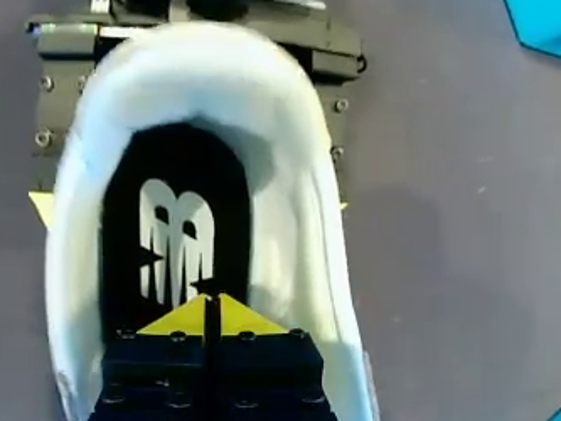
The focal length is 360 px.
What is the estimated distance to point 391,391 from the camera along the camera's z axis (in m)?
0.203

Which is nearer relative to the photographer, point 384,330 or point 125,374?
point 125,374

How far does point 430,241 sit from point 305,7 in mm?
154

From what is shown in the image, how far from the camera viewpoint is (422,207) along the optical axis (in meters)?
0.204

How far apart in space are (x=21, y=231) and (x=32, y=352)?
0.068 meters

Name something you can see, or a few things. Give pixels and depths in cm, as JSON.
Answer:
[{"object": "black insole", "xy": [157, 224], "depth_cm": 12.1}]

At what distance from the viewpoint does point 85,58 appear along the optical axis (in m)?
0.102

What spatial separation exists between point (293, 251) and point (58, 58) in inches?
4.10

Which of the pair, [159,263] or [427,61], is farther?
[427,61]

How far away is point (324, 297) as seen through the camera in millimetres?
95

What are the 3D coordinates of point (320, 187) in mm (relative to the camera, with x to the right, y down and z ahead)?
(11, -6, 93)

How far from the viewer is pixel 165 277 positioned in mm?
125

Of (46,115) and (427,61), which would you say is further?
(427,61)

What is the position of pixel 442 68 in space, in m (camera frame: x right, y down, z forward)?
(0.114, -0.091, 0.210)

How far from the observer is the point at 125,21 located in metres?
0.105

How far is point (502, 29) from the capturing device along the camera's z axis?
9.20 inches

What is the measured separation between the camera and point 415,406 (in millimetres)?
209

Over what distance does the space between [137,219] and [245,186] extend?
0.041 metres
